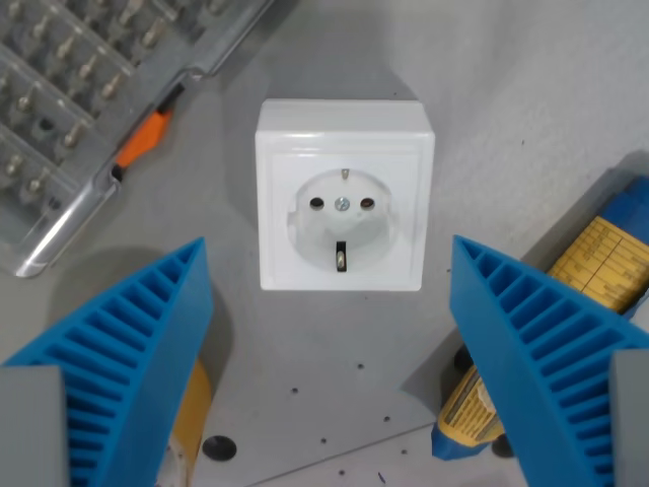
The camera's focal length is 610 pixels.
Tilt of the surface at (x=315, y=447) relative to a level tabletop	0°
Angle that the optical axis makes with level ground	64°
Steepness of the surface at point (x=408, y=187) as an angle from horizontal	7°
